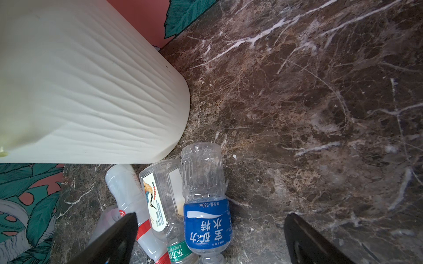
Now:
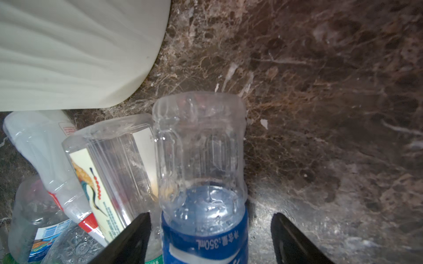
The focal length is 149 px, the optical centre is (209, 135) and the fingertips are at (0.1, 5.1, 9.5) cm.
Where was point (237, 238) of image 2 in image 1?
[218, 205]
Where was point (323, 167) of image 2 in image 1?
[265, 173]
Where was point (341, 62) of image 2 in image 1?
[259, 125]
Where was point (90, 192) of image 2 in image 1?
[149, 197]
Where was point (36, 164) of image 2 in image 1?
[116, 196]
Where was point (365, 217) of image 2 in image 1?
[291, 197]
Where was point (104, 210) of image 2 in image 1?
[155, 205]
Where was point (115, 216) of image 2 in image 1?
[161, 208]
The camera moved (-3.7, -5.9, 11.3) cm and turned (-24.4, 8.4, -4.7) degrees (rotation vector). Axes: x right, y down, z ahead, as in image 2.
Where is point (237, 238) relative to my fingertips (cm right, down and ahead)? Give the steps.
Same point in image 1: (218, 205)
Lens distortion: small
Corrected for the turn = (218, 205) rotated by (24.4, -8.4, 4.7) degrees = (193, 137)
Parallax in y = 137 - 238 = -101 px
Pixels from centre = 137 - 135 = 2 px
Depth = (focal length * move down - pixels from centre * move ahead) / parallax = (149 * (-5.9) - 2 * 11.3) / (-101) = (-879.1 - 22.6) / (-101) = -901.7 / (-101) = 8.9 cm
Right of the camera: about 1.7 cm
Down from the camera: about 5.8 cm
Offset = (right, down, depth) - fingertips = (1.7, 5.8, 8.9) - (0.1, 5.1, 9.5) = (1.6, 0.7, -0.6) cm
Between the fingers? yes
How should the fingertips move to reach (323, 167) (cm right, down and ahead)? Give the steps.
Same point in image 1: (265, 173)
Lens distortion: small
Corrected for the turn = (265, 173) rotated by (24.4, -8.4, 4.7) degrees = (240, 112)
Parallax in x = 240 - 323 = -83 px
Pixels from centre = 240 - 209 = 31 px
Depth = (focal length * move right - pixels from centre * move ahead) / parallax = (149 * (-3.7) - 31 * 11.3) / (-83) = (-551.3 - 350.3) / (-83) = -901.6 / (-83) = 10.9 cm
Right of the camera: about 8.4 cm
Down from the camera: about 2.2 cm
Offset = (right, down, depth) - fingertips = (8.4, 2.2, 10.9) - (0.1, 5.1, 9.5) = (8.3, -2.9, 1.4) cm
Between the fingers? no
